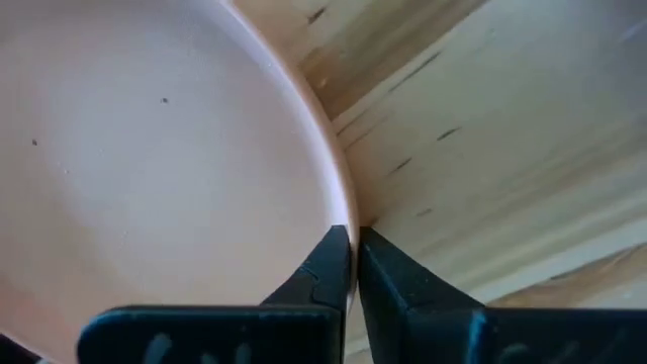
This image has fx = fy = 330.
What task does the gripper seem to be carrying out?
It seems to be grasping a plate or shallow dish by its rim, perhaps to pick it up or set it down.
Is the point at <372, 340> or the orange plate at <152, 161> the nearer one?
That would be the point at <372, 340>.
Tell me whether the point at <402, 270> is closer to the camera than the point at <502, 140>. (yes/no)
yes
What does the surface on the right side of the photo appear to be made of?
It appears to be made of wood, with visible grain and dark streaks.
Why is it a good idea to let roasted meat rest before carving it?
Resting helps the meat hold on to its juices, so less runs out when it is cut.
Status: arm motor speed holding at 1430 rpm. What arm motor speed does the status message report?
1430 rpm
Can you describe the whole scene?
A black two-fingered gripper is closed around the rim of a pale pinkish-orange plate or dish that fills much of the left side. A light wooden surface with darker grain marks shows on the right. A few small dark specks are visible on the plate.
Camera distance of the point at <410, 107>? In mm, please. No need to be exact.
95 millimeters from the camera.
